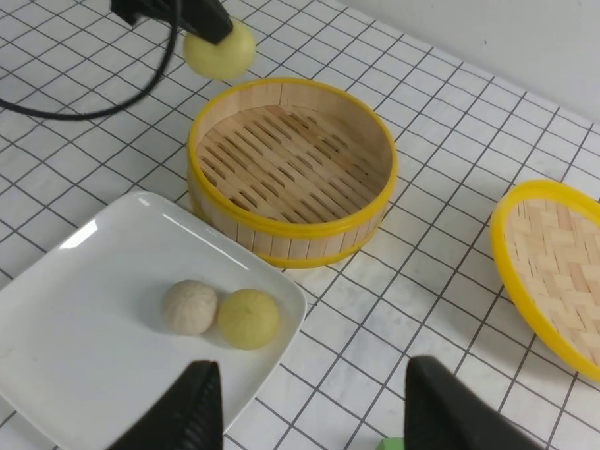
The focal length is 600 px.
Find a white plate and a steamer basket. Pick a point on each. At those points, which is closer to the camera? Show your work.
White plate: at (72, 348), depth ≈ 53.5 cm
Steamer basket: at (294, 163), depth ≈ 66.2 cm
Comparison: 53.5 < 66.2
Closer to the camera: white plate
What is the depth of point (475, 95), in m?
0.815
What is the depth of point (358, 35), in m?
0.877
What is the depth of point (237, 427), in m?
0.509
